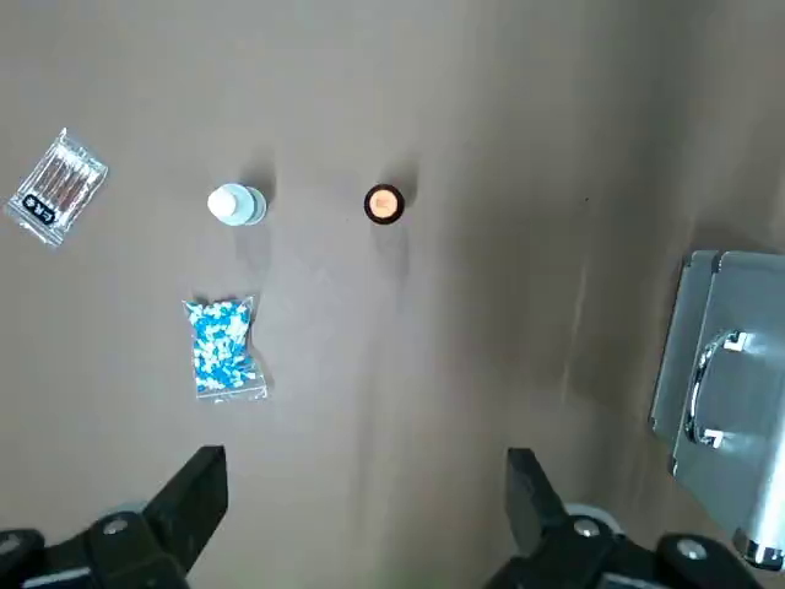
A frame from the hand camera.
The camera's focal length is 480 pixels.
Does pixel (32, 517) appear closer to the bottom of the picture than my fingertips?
yes
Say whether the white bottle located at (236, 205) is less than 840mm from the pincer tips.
yes
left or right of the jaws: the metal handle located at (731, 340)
right
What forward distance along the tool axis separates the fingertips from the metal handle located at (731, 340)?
0.270m
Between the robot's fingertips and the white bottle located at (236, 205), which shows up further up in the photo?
the white bottle located at (236, 205)
